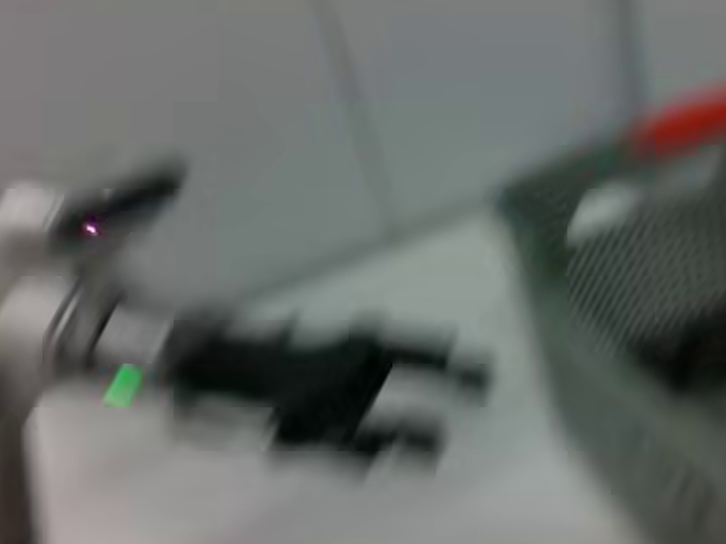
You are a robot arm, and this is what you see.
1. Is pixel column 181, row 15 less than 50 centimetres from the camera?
No.
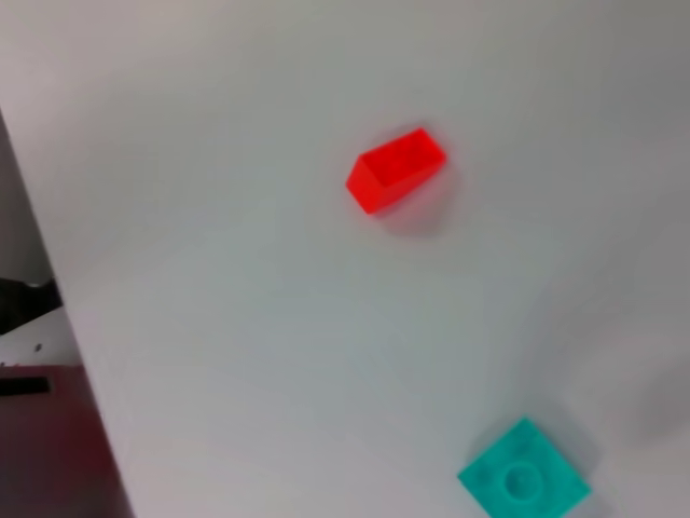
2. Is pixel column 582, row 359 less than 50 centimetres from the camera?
Yes.
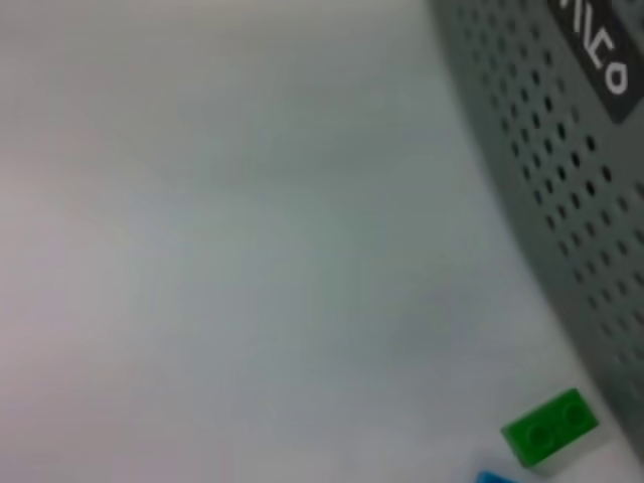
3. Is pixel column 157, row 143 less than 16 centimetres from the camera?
No.
